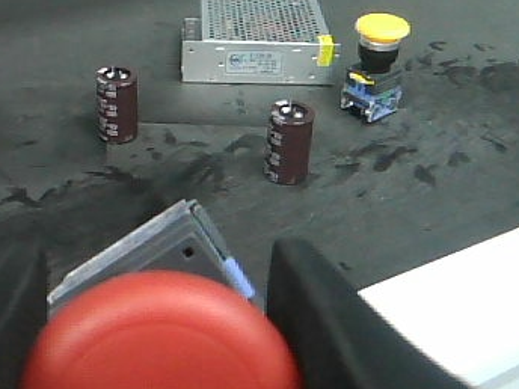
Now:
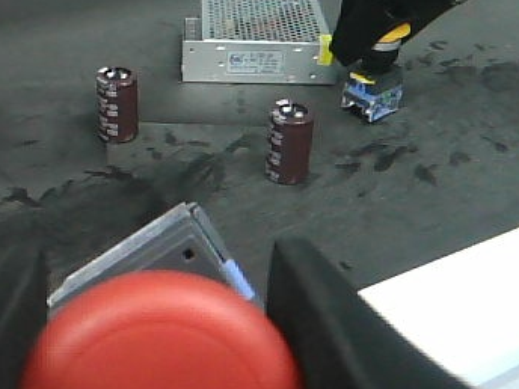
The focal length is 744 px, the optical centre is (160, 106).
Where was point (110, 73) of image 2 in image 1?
[110, 73]
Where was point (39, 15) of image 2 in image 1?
[40, 16]
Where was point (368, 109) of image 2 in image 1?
[368, 109]
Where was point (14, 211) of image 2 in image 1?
[14, 212]
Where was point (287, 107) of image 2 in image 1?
[286, 108]
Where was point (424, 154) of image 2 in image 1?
[424, 154]
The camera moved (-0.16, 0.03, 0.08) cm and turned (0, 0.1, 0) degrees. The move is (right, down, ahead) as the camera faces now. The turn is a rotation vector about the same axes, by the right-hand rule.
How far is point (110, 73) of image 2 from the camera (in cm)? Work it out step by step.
In image 1: (110, 73)
Lens distortion: small
Without the rotation = (110, 73) rotated by (0, -0.1, 0) degrees = (109, 73)
Parallax in x = 109 − 110 = -1 px, too small to triangulate
Depth by eye ≈ 53.8 cm
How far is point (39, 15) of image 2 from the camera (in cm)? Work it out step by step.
In image 1: (40, 16)
Lens distortion: small
Without the rotation = (40, 16) rotated by (0, -0.1, 0) degrees = (39, 16)
Parallax in y = 16 − 15 = 1 px, too small to triangulate
Depth by eye ≈ 75.5 cm
